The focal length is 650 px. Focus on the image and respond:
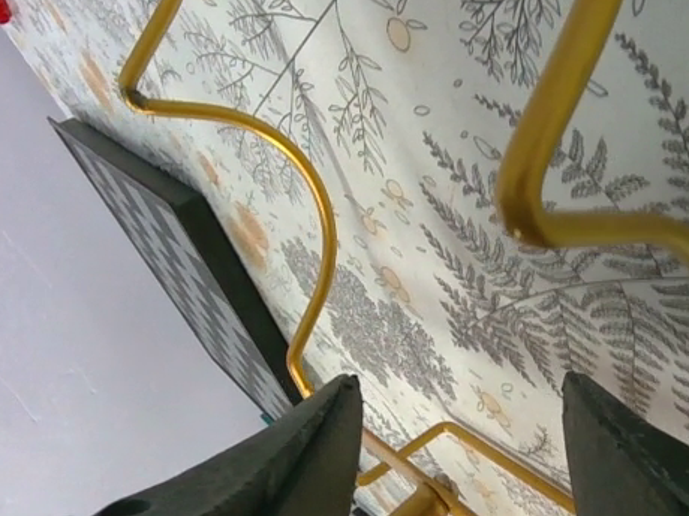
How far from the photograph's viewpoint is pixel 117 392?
845 millimetres

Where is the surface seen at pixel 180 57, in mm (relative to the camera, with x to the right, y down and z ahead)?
(-68, -85, 299)

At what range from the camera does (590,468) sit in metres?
0.108

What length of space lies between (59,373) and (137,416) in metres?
0.103

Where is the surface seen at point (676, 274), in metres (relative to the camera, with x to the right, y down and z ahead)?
(0.066, 0.003, 0.119)

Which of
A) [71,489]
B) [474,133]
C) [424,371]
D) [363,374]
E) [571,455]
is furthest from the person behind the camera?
[71,489]

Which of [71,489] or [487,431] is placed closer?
[487,431]

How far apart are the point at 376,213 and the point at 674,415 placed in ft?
0.383

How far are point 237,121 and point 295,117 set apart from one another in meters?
0.029

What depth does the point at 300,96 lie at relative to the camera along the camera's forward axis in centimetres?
22.0

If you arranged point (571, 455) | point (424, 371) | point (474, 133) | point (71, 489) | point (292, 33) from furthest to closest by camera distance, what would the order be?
point (71, 489) > point (424, 371) > point (292, 33) > point (474, 133) > point (571, 455)

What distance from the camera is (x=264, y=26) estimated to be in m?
0.213

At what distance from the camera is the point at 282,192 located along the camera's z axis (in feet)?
0.959

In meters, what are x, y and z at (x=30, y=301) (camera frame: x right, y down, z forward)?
(-0.349, 0.052, 0.805)

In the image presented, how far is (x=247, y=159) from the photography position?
0.304 m

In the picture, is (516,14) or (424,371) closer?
(516,14)

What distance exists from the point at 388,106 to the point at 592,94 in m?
0.072

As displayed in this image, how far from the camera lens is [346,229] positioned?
0.254 m

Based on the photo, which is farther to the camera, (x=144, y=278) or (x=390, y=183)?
(x=144, y=278)

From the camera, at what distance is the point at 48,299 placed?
81.2 cm

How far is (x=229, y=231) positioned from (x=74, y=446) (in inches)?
21.20

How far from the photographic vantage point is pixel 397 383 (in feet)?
1.040

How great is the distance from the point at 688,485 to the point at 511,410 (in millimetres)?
154
